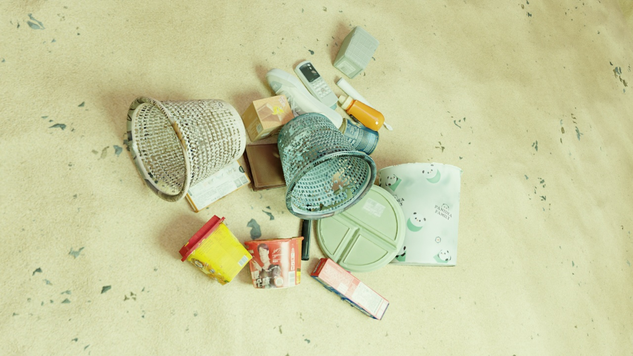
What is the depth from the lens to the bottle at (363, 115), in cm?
131.9
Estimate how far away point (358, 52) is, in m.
1.306
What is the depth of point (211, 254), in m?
0.930
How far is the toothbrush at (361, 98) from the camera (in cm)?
135.4
